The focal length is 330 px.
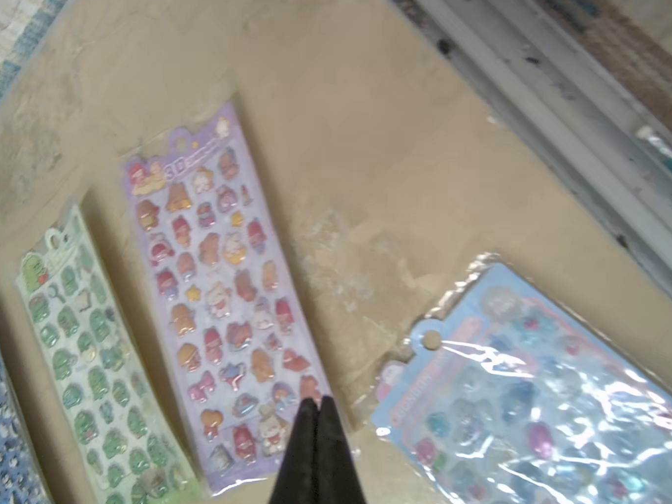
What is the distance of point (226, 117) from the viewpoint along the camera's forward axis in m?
0.199

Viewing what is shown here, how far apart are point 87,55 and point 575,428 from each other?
369 millimetres

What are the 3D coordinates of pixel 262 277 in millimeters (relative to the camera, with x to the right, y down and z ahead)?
(-44, 14, 193)

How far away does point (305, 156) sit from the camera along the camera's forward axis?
18.7 cm

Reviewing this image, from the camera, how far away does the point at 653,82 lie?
160 mm

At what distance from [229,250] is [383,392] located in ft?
0.375

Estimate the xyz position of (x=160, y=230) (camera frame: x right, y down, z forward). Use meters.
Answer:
(-0.117, -0.014, 0.213)

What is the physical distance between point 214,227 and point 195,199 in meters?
0.022

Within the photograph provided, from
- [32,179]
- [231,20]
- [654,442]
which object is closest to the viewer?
[654,442]

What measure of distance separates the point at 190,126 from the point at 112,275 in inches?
4.43

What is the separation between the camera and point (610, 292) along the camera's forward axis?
0.498 ft

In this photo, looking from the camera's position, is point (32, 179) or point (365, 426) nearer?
point (365, 426)

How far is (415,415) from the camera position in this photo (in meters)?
0.172

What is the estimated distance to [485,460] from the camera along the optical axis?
0.539ft

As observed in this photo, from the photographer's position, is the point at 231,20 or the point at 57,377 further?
the point at 57,377

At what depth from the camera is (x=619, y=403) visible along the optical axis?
5.94 inches

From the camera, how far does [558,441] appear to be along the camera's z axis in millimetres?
157

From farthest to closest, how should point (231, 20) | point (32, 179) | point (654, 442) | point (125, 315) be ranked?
point (32, 179)
point (125, 315)
point (231, 20)
point (654, 442)

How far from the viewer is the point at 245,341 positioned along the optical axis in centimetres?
19.7

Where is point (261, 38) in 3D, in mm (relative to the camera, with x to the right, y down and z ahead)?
(-46, -122, 194)

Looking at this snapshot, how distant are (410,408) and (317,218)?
0.103m

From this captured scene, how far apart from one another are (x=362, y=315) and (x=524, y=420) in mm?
84
